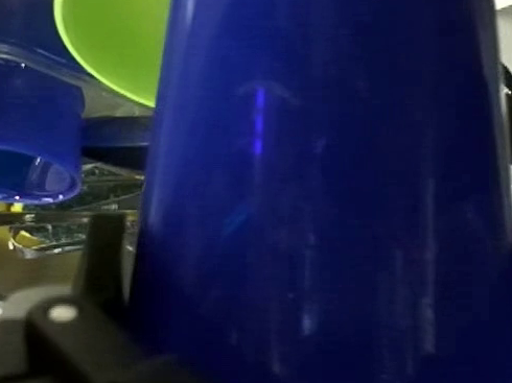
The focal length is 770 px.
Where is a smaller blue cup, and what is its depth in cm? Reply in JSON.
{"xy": [6, 142], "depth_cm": 35.3}
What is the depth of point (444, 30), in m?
0.137
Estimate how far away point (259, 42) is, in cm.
13.6
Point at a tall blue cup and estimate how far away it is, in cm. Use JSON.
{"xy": [326, 293], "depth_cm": 11.9}
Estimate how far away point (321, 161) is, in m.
0.126
